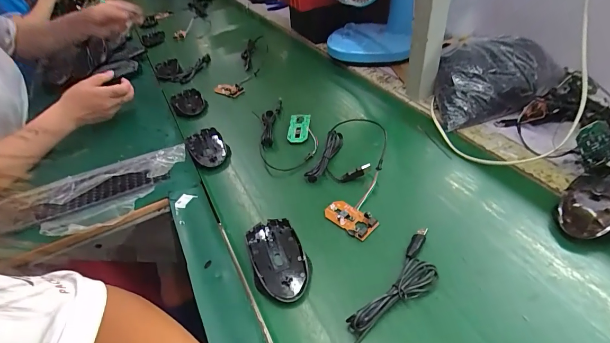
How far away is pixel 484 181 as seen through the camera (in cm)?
46.7

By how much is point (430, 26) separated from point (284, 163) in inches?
12.70

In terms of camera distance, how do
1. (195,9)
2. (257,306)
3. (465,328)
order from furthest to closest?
(195,9) > (257,306) > (465,328)

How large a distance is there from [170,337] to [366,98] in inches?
21.91

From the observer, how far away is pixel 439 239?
398mm

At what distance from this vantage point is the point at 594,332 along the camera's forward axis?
0.306 meters

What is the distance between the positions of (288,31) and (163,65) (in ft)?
1.245

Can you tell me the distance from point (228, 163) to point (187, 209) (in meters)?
0.113

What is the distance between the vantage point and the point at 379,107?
66.4 cm

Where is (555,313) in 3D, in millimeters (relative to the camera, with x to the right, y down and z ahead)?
(244, 138, 323)

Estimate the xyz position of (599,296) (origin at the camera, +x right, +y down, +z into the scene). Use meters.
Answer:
(0.293, 0.125, 0.331)

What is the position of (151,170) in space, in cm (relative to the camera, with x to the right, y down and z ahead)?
(-24.7, -0.2, 53.2)

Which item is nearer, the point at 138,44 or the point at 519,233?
the point at 519,233

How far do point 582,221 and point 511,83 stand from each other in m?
0.266

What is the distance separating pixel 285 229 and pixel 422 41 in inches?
16.29

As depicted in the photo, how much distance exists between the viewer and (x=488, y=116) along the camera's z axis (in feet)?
1.835

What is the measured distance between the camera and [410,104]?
63.1cm

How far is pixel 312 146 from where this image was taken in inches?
21.94

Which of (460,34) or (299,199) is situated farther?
(460,34)

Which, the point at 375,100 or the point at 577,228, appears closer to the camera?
the point at 577,228

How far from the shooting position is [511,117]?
57.3 cm

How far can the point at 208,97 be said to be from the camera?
0.765m

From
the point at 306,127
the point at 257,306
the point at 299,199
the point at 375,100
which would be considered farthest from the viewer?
the point at 375,100
